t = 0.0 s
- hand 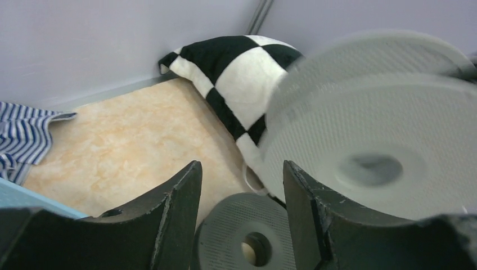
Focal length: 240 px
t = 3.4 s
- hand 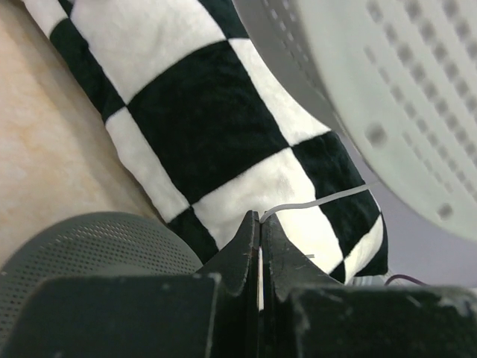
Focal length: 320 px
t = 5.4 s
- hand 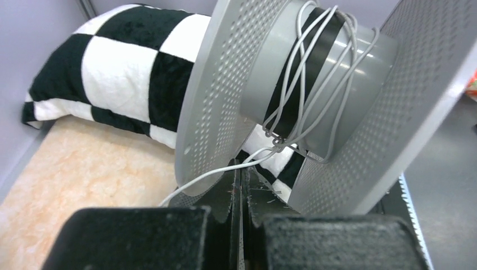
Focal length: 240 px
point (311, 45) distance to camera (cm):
12
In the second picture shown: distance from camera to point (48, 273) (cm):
27
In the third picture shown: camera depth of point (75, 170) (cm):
52
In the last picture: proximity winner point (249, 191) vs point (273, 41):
point (249, 191)
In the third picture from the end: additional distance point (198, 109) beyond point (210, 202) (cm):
15
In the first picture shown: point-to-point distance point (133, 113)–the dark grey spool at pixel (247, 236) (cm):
36
